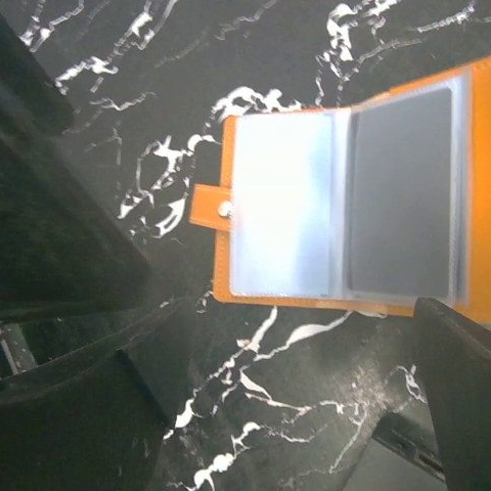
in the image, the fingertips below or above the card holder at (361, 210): below
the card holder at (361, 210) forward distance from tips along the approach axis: 0.07 m
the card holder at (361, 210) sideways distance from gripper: 0.03 m to the right
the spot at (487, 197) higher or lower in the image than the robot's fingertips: higher
